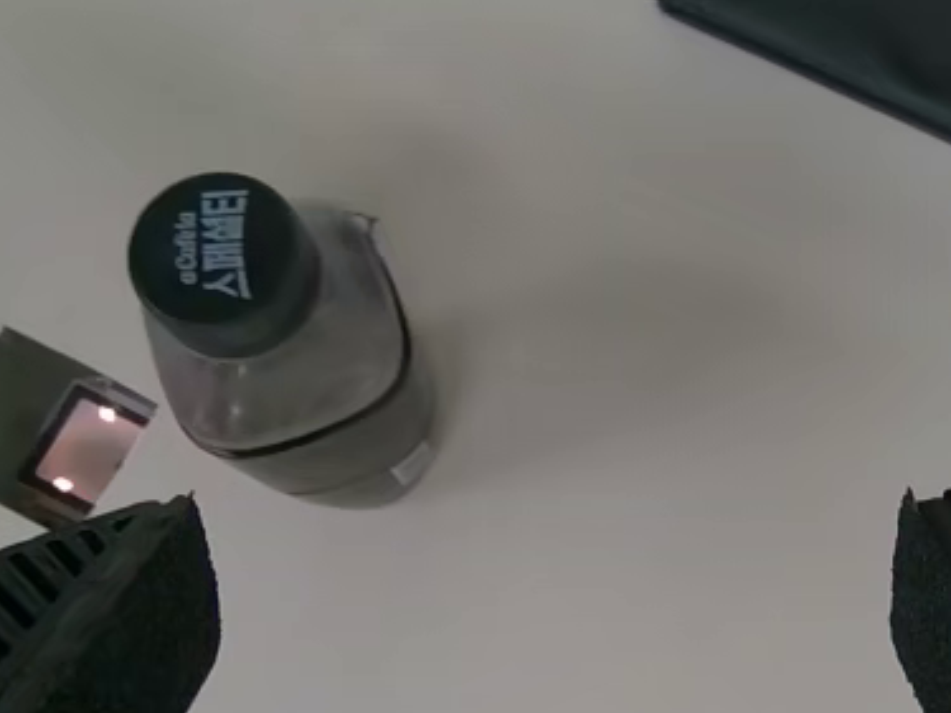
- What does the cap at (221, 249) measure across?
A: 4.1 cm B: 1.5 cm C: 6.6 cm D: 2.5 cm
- A
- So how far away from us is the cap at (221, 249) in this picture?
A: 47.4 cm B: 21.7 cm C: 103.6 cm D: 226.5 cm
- B
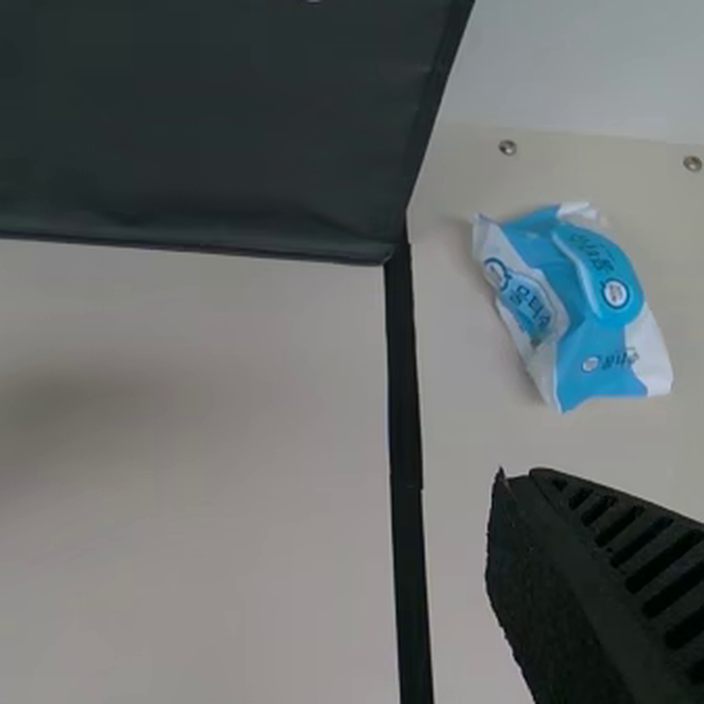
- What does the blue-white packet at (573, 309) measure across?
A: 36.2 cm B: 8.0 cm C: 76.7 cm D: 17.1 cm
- B
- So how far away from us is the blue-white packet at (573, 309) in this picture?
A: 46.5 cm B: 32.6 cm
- A
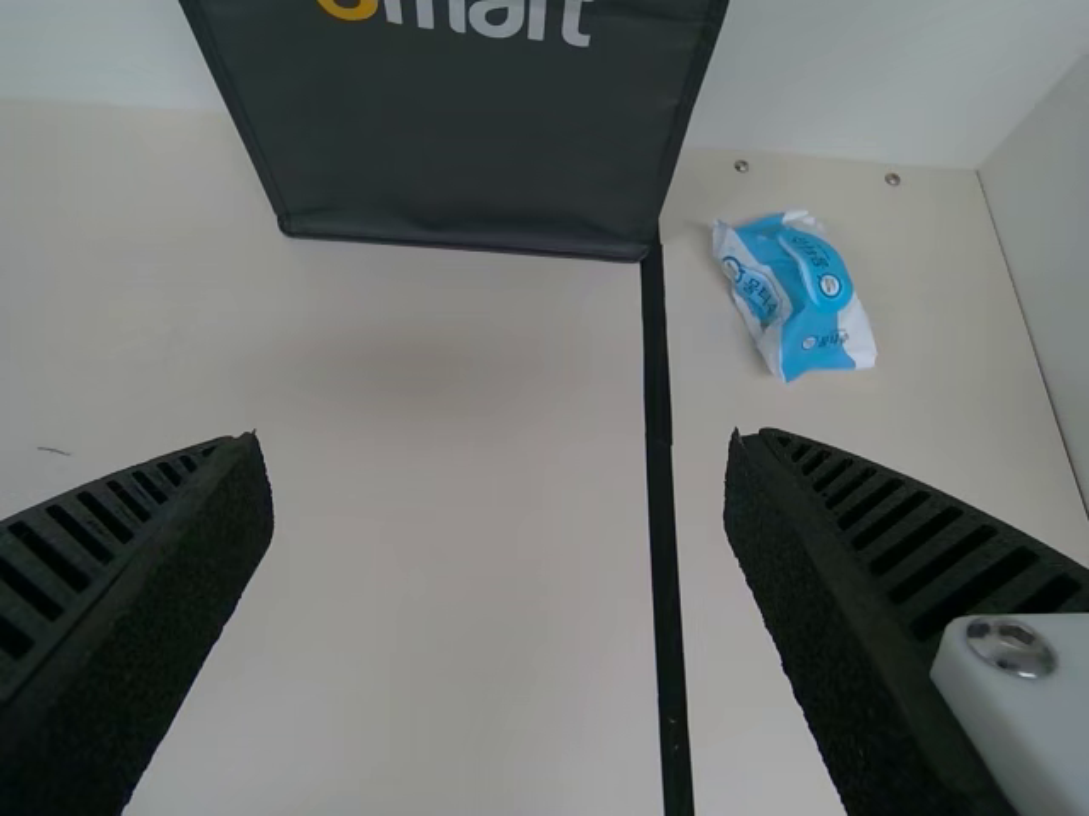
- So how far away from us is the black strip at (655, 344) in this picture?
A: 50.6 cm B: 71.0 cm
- A
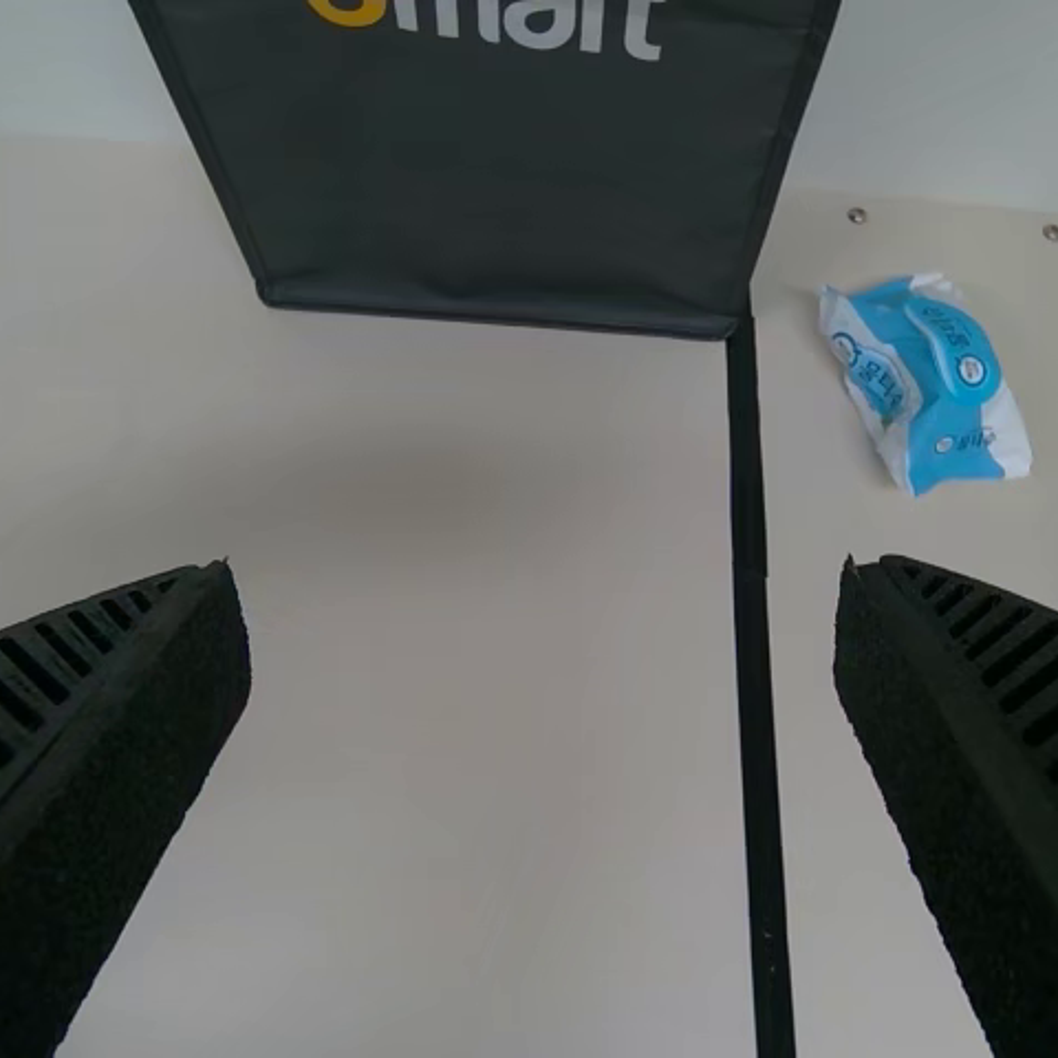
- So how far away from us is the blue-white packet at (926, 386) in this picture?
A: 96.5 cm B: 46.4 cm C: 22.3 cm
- B
